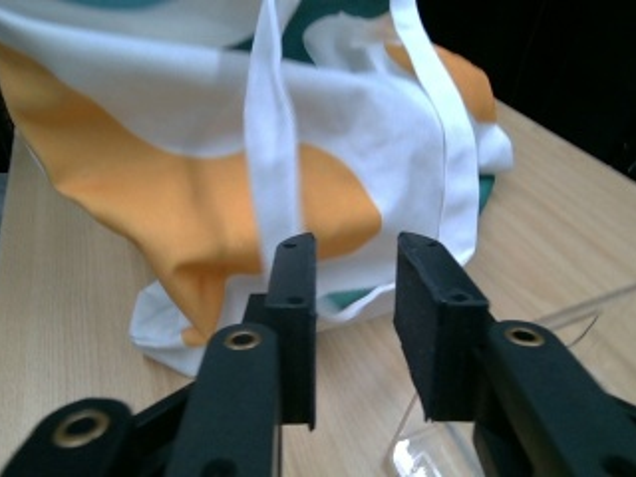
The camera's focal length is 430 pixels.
In camera coordinates, pixel (479, 257) has a depth of 34.9cm.
The depth of pixel (364, 370) is 25.8cm.
Comparing pixel (346, 352) with pixel (354, 424), the object at greater depth is pixel (346, 352).
Of pixel (154, 418) and pixel (414, 299), nearest the camera position is pixel (154, 418).
The z-distance from the camera to pixel (533, 352) is 6.5cm.
The 3D distance between pixel (354, 424) and pixel (154, 418) comes to 18.7cm.
The real-world distance between pixel (533, 352) and pixel (479, 257) is approximately 30.0cm.
